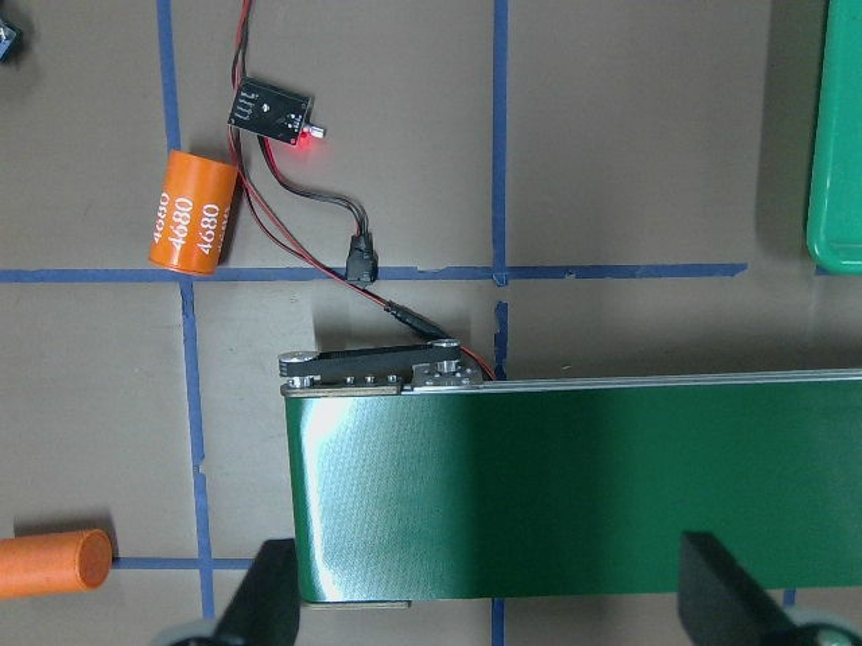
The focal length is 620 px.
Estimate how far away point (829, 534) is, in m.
0.424
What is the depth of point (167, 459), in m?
0.499
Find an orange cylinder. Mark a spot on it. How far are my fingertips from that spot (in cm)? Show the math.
Where the fingertips would meet: at (483, 549), depth ≈ 16.0 cm
Orange cylinder: at (193, 211), depth ≈ 42.7 cm
Ahead = object depth − fingertip depth = 42.7 − 16.0 = 26.7 cm
Right of the fingertips ≈ -17.8 cm
Down from the fingertips ≈ -13.5 cm
Distance = √(ahead² + right² + down²) = √(26.7² + (-17.8)² + (-13.5)²) = 34.8 cm
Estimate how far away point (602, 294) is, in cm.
47.5
